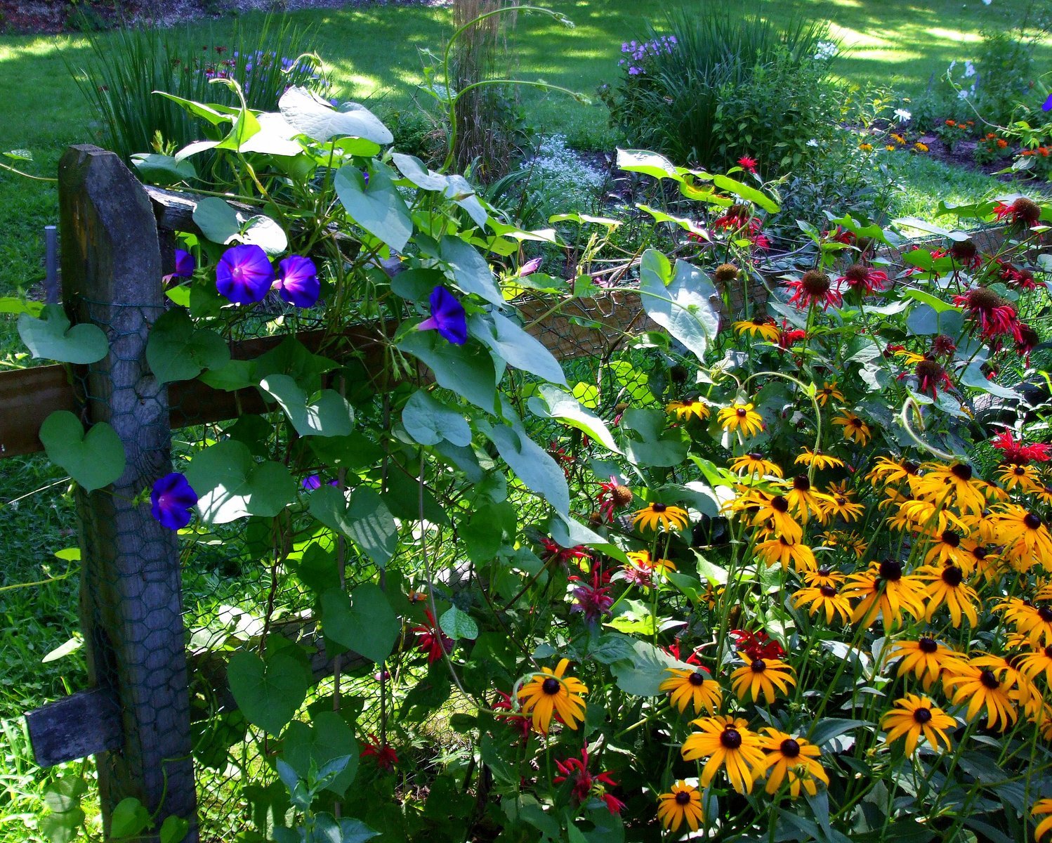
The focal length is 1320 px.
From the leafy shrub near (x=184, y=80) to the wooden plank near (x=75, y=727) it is 267 centimetres.
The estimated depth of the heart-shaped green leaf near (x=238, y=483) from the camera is 134 centimetres.
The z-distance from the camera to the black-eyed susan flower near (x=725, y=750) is 129 centimetres.
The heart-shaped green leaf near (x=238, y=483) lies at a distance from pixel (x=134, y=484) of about 14 centimetres.
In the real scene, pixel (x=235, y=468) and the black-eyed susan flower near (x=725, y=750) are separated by 56 centimetres, point to point.
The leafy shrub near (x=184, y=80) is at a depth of 374 centimetres.
